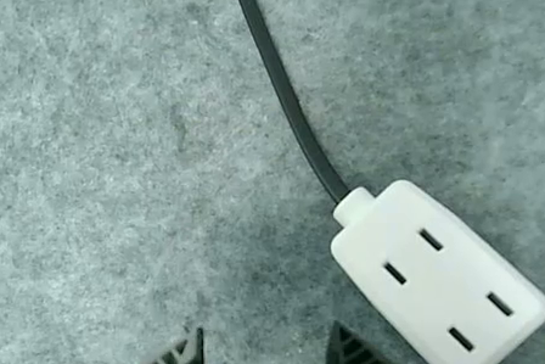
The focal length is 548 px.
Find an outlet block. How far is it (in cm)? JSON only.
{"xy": [442, 284], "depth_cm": 13.1}
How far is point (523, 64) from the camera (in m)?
0.15
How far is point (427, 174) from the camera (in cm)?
15.5
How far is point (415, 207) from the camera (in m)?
0.14
